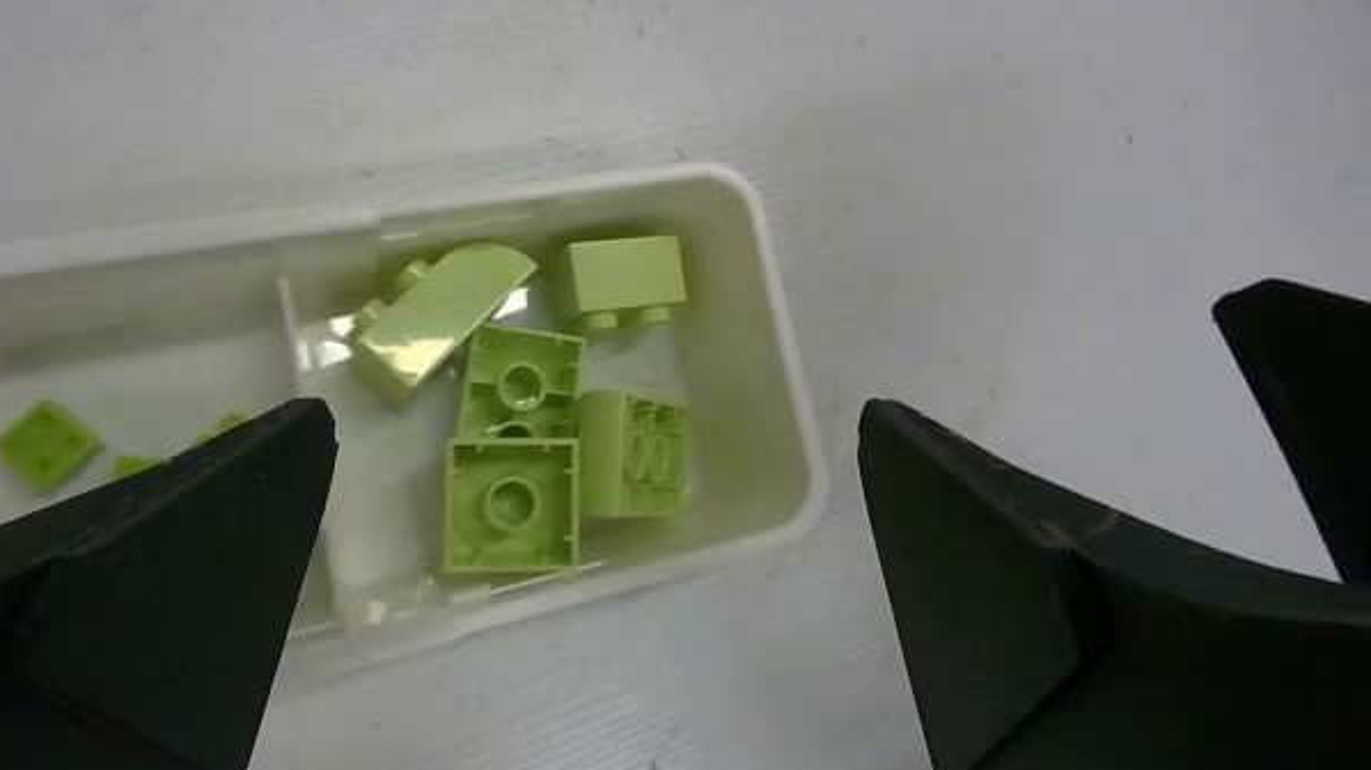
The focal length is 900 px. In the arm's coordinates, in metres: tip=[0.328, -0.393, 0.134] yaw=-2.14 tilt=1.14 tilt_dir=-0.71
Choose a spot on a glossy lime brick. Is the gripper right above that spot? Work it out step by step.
Glossy lime brick: pixel (633, 436)
Where the gripper would land: (526, 455)
Gap right in the picture: about 0.028 m
Gap up in the picture: about 0.006 m
Picture right, in the arm's axes = (cos(yaw), sin(yaw)) = (cos(-2.14), sin(-2.14)) = (-0.539, -0.842)
Picture up, in the arm's axes = (-sin(yaw), cos(yaw)) = (0.842, -0.539)
Move = gap right * picture right + gap up * picture up = 0.028 * (-0.539, -0.842) + 0.006 * (0.842, -0.539) = (-0.010, -0.027) m
Goal = tip + move = (0.328, -0.393) + (-0.010, -0.027) = (0.318, -0.420) m
Length of the move = sqrt((-0.010)^2 + (-0.027)^2) = 0.029 m
Lined up (within 0.02 m)? 0.029 >= 0.02, so no
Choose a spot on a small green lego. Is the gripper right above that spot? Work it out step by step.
Small green lego: pixel (507, 486)
Where the gripper would land: (526, 455)
Gap right in the picture: about -0.004 m
Gap up in the picture: about -0.007 m
Picture right, in the arm's axes = (cos(yaw), sin(yaw)) = (cos(-2.14), sin(-2.14)) = (-0.539, -0.842)
Picture up, in the arm's axes = (-sin(yaw), cos(yaw)) = (0.842, -0.539)
Move = gap right * picture right + gap up * picture up = -0.004 * (-0.539, -0.842) + (-0.007) * (0.842, -0.539) = (-0.004, 0.007) m
Goal = tip + move = (0.328, -0.393) + (-0.004, 0.007) = (0.324, -0.386) m
Length of the move = sqrt((-0.004)^2 + 0.007^2) = 0.008 m
Lined up (within 0.02 m)? 0.008 < 0.02, so yes
